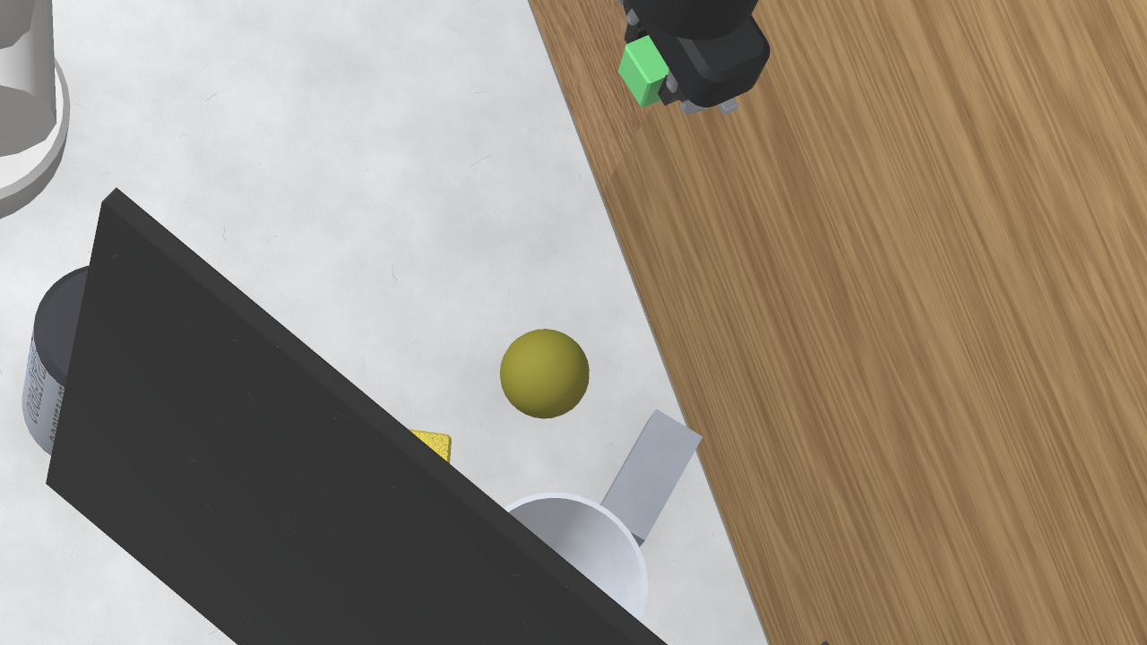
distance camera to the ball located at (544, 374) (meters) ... 1.50
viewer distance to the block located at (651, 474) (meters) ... 1.53
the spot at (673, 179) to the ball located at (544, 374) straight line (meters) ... 0.94
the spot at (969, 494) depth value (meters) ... 2.04
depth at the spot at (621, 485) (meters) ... 1.52
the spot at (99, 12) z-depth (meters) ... 1.57
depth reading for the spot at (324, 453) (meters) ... 1.06
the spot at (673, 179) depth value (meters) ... 2.43
